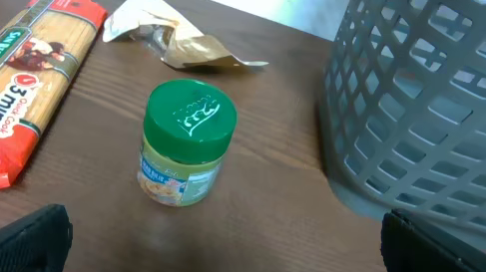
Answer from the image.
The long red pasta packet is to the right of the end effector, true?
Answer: nope
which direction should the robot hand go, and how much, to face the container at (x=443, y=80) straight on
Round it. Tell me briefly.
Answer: Approximately 5 in right and 0 in up.
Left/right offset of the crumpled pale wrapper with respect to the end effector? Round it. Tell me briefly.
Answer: Something like 3 in left.
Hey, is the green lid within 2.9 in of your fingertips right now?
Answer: nope
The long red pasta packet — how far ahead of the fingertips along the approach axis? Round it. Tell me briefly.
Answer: The long red pasta packet: 7 in.
